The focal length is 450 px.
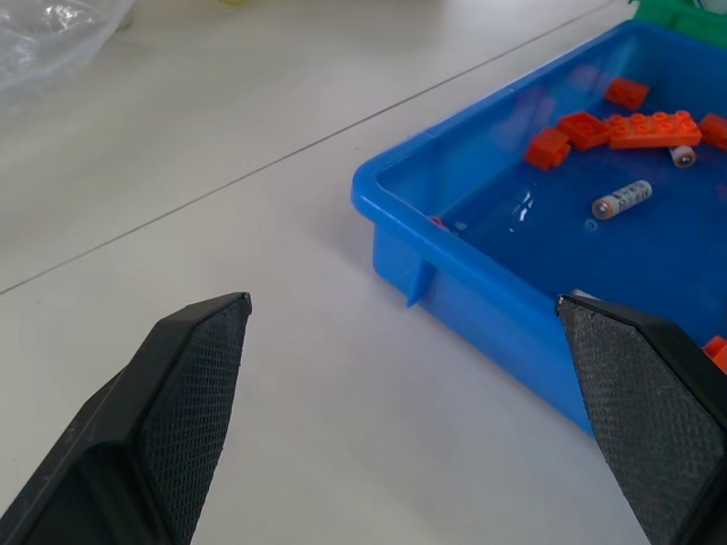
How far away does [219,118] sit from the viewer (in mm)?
311

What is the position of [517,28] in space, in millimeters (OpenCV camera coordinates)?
(170, -270, 480)

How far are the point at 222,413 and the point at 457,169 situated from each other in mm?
199

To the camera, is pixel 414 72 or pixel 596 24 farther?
pixel 596 24

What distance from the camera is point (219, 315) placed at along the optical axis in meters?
0.083

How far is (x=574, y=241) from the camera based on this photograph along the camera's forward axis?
25.5 centimetres

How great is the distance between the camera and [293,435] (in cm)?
17.5

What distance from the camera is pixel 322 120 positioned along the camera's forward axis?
1.054 feet

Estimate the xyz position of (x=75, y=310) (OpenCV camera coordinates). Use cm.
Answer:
(-13.2, 1.6, 20.5)

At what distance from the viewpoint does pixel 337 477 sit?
0.166 metres

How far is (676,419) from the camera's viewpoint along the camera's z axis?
0.063m

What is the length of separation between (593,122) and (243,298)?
0.324m

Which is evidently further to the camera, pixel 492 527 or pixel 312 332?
pixel 312 332

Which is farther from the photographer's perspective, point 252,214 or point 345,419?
point 252,214

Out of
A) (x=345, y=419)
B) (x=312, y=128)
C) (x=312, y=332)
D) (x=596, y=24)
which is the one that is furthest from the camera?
(x=596, y=24)

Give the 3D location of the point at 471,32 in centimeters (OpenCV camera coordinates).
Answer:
(11.5, -25.4, 45.9)

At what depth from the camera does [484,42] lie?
0.445m

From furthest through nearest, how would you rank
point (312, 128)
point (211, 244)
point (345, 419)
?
point (312, 128), point (211, 244), point (345, 419)

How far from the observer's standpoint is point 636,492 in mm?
72

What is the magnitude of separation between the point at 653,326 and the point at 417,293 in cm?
13.8

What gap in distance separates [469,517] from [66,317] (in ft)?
0.628

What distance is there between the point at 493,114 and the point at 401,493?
0.197 meters

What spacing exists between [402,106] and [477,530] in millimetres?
291
